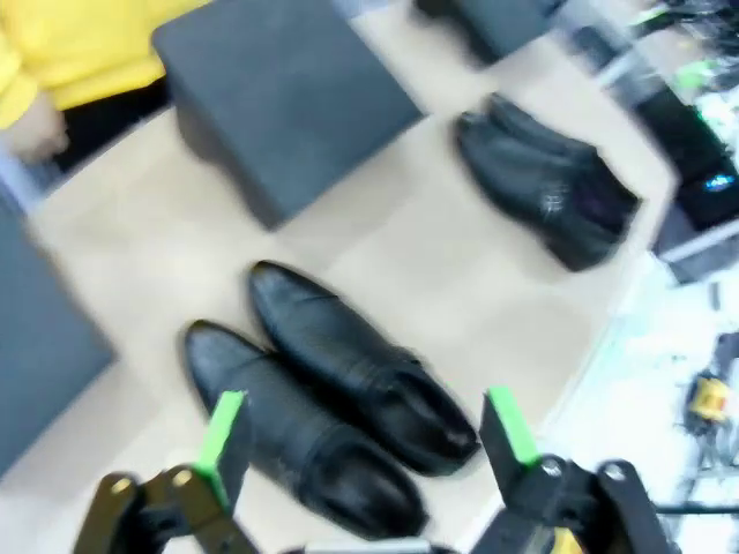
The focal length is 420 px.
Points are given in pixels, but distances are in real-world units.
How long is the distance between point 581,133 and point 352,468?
0.746m

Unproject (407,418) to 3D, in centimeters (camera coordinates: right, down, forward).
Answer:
(3.2, 11.2, 33.6)

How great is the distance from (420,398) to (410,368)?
2.8 cm

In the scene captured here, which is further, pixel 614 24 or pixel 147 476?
pixel 614 24

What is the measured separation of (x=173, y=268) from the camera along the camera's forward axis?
0.395 meters

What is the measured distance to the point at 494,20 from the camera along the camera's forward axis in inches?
24.51

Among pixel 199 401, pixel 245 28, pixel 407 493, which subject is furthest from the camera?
pixel 245 28

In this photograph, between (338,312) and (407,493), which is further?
(338,312)

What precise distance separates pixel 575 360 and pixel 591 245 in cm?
16.4

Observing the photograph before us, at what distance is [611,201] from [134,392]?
66.4cm

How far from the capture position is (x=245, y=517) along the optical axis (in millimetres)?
341

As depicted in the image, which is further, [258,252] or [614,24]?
[614,24]

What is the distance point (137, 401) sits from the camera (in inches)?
13.47

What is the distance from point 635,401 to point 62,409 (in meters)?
0.951

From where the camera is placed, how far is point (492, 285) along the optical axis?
52.5 cm

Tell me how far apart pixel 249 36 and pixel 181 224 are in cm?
21.9

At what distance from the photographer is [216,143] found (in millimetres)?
375

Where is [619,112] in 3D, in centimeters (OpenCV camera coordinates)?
(62.3, -42.5, 85.1)

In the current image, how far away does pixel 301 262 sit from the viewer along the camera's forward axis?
445mm

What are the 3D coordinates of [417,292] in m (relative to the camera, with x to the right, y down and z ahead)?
(0.056, 0.011, 0.483)

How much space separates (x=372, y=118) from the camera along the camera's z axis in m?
0.458

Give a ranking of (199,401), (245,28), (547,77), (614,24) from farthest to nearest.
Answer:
1. (614,24)
2. (547,77)
3. (245,28)
4. (199,401)

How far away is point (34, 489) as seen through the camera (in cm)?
26.8
